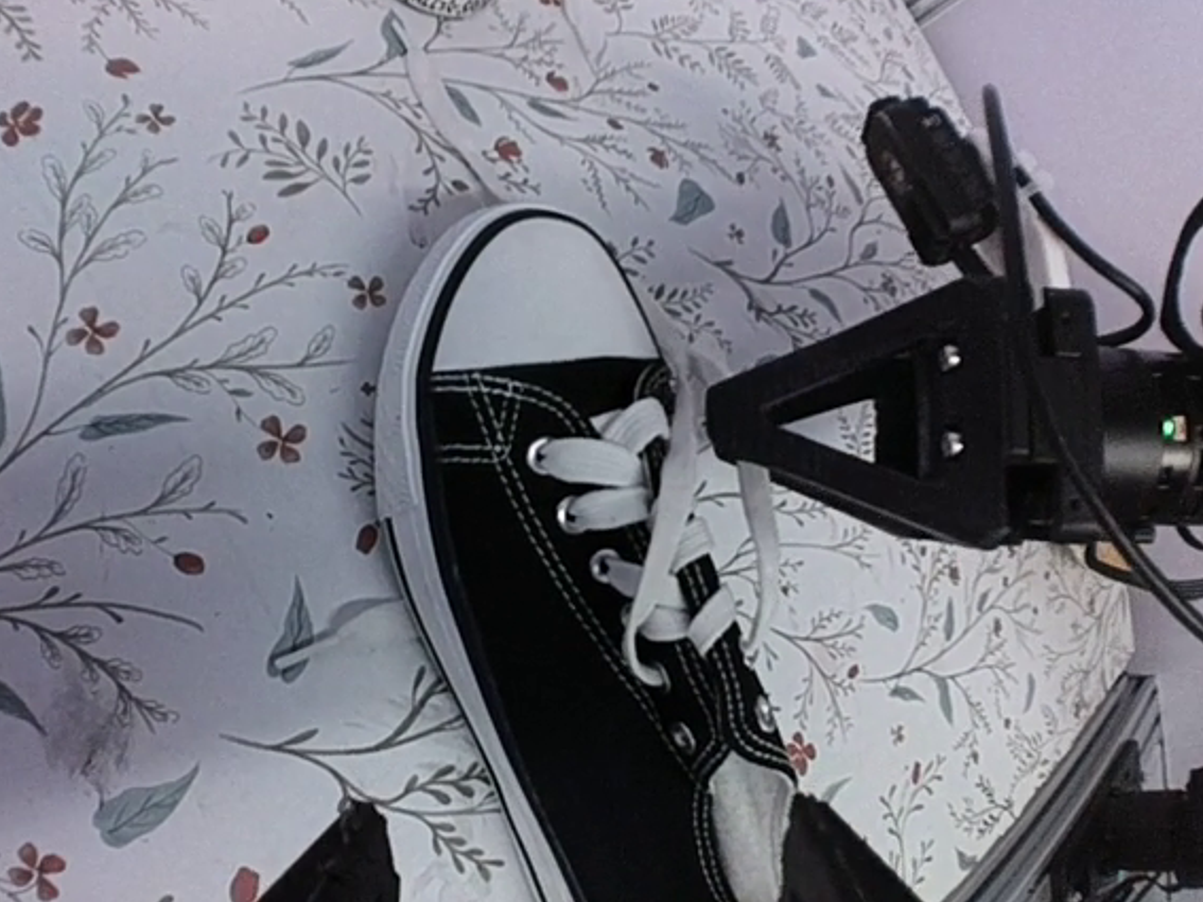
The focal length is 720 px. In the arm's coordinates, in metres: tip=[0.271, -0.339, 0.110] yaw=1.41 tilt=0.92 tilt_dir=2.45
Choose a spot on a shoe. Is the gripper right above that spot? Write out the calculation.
Shoe: pixel (533, 444)
Where the gripper would land: (373, 766)
Error right in the picture ≈ 0.024 m
Error up in the picture ≈ 0.083 m
Picture right, in the arm's axes = (cos(yaw), sin(yaw)) = (cos(1.41), sin(1.41)) = (0.160, 0.987)
Picture up, in the arm's axes = (-sin(yaw), cos(yaw)) = (-0.987, 0.160)
Move = error right · picture right + error up · picture up = 0.024 · (0.160, 0.987) + 0.083 · (-0.987, 0.160) = (-0.078, 0.037) m
New position = tip + move = (0.271, -0.339) + (-0.078, 0.037) = (0.193, -0.302) m
Length of the move = √((-0.078)² + 0.037²) = 0.086 m
Lined up (within 0.02 m)? 0.086 ≥ 0.02, so no
